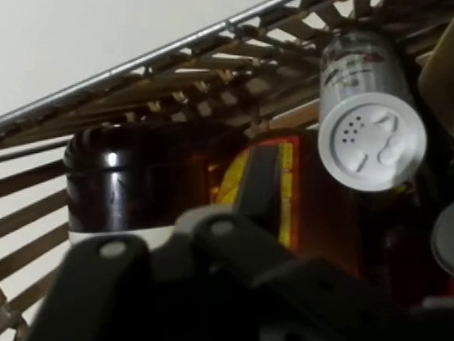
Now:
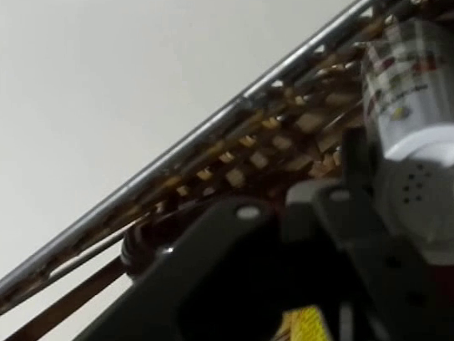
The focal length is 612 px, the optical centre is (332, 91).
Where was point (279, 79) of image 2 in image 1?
[258, 16]
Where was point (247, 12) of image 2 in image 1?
out of view
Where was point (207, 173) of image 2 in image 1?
[156, 107]
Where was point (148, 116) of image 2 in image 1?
[115, 48]
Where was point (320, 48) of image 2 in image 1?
[296, 2]
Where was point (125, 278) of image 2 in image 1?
[56, 181]
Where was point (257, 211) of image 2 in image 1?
on the gripper
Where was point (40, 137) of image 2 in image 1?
[10, 41]
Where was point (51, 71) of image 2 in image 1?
out of view
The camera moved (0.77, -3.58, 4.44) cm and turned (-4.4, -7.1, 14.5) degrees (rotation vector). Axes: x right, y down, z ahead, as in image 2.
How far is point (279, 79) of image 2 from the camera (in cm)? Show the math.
In image 1: (258, 16)
Lens distortion: small
Corrected for the turn = (258, 16) rotated by (4.4, 7.1, -14.5) degrees = (311, -19)
Shift in y = -19 − 79 = -98 px
Pixels from centre = -19 − 91 = -110 px
Depth = (focal length × move down − pixels from centre × move ahead) ÷ shift = (612 × (-3.58) − (-110) × 4.44) ÷ (-98) = (-2190.96 − (-488.4)) ÷ (-98) = -1702.56 ÷ (-98) = 17.4 cm
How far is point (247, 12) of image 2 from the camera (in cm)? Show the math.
In image 1: out of view, so can't triangulate
Estimated depth ≈ 26.8 cm
